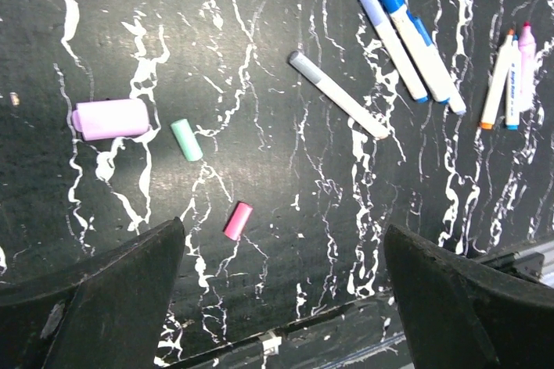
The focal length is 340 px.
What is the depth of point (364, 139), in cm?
33.0
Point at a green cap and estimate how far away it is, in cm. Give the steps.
Pixel: (183, 132)
Opposite edges: (177, 121), (197, 160)
Span in the image = √((197 − 177)² + (160 − 121)²) = 44 px
Physical span ≈ 3.1 cm
Distance = focal length × physical span ÷ span in the image = 340 × 3.1 ÷ 44 = 24.0 cm
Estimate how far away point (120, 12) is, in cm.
21.6
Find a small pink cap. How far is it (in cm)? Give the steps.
Pixel: (242, 210)
Opposite edges: (229, 238), (246, 204)
Span in the image = √((246 − 229)² + (238 − 204)²) = 38 px
Physical span ≈ 3.2 cm
Distance = focal length × physical span ÷ span in the image = 340 × 3.2 ÷ 38 = 28.6 cm
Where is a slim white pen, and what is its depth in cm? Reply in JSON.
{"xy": [298, 60], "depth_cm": 27.2}
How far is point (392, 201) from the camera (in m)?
0.37
